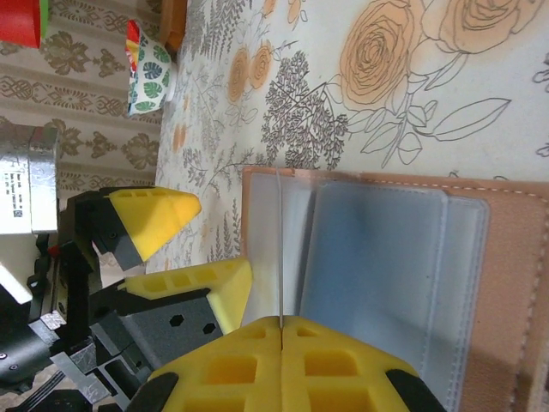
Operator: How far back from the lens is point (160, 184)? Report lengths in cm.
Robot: 51.9 centimetres
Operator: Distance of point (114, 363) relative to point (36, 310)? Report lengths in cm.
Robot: 4.3 centimetres
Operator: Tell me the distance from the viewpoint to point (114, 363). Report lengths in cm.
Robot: 14.5 centimetres
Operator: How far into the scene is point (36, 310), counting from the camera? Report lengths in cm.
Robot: 14.8 centimetres
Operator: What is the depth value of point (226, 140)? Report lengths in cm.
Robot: 25.8 centimetres
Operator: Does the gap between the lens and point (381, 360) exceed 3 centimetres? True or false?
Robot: true
